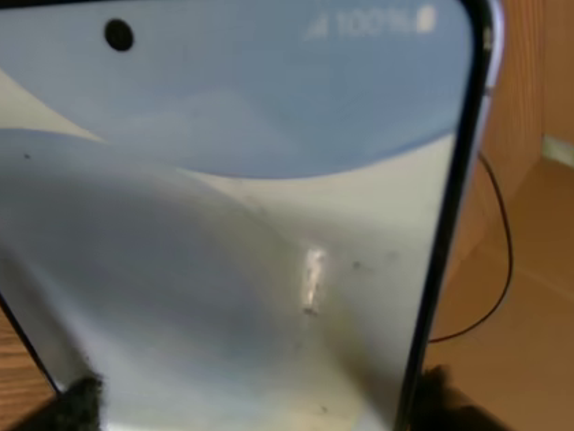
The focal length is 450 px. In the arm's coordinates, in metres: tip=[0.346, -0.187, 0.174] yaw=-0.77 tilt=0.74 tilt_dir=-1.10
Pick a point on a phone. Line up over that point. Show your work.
Phone: at (192, 155)
Going straight down, the gripper lands at: (238, 401)
Error right in the picture ≈ -0.003 m
Error up in the picture ≈ 0.056 m
Picture right, in the arm's axes = (cos(yaw), sin(yaw)) = (cos(-0.77), sin(-0.77)) = (0.718, -0.696)
Picture up, in the arm's axes = (-sin(yaw), cos(yaw)) = (0.696, 0.718)
Move = error right × picture right + error up × picture up = -0.003 × (0.718, -0.696) + 0.056 × (0.696, 0.718) = (0.037, 0.042) m
Goal = tip + move = (0.346, -0.187) + (0.037, 0.042) = (0.383, -0.145) m
Length of the move = √(0.037² + 0.042²) = 0.056 m
Lined up to begin with (within 0.02 m)? 0.056 ≥ 0.02, so no
